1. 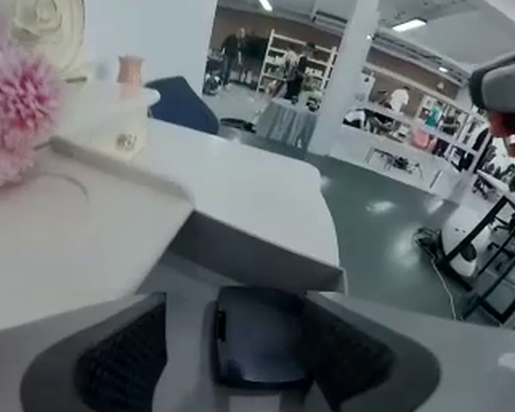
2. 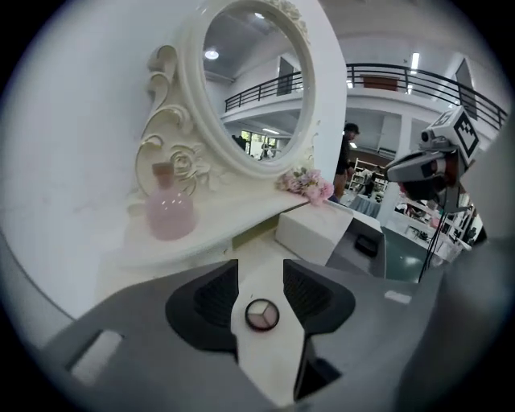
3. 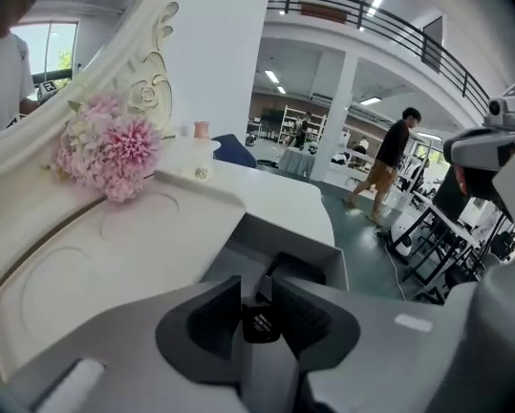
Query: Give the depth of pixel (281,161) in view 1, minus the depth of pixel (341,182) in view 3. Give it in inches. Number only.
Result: -98
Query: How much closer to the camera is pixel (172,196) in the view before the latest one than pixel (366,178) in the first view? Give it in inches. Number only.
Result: 103
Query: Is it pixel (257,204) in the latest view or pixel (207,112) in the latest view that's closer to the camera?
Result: pixel (257,204) in the latest view
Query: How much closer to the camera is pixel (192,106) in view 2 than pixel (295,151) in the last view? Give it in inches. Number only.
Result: 99
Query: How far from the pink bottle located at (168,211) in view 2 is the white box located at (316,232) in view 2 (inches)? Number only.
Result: 10
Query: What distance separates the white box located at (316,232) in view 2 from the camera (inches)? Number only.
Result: 9
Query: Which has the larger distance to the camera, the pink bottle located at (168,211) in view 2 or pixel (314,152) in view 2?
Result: pixel (314,152) in view 2
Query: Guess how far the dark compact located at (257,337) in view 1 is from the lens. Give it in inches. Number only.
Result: 6
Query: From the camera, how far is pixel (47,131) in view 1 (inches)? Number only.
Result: 5
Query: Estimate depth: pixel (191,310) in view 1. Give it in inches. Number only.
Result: 7
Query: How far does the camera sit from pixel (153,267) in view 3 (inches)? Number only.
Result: 3
